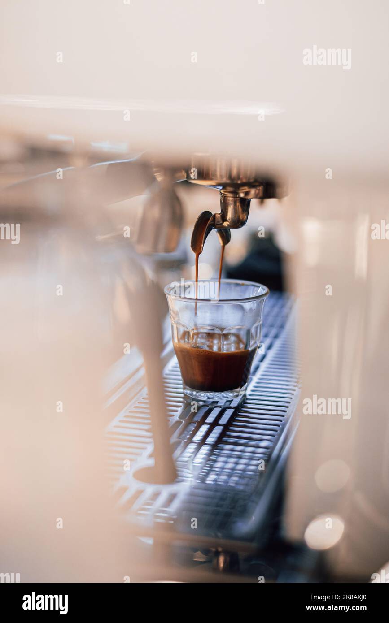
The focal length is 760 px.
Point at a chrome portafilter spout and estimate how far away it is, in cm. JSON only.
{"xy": [231, 193], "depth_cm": 43.2}
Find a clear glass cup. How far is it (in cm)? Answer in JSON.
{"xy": [215, 334], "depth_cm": 48.3}
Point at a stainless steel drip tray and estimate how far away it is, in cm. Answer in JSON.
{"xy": [214, 447], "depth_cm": 45.1}
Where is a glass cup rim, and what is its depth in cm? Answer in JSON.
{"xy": [220, 300], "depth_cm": 47.1}
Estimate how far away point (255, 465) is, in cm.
43.6
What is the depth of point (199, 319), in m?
0.483
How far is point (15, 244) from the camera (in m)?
0.468
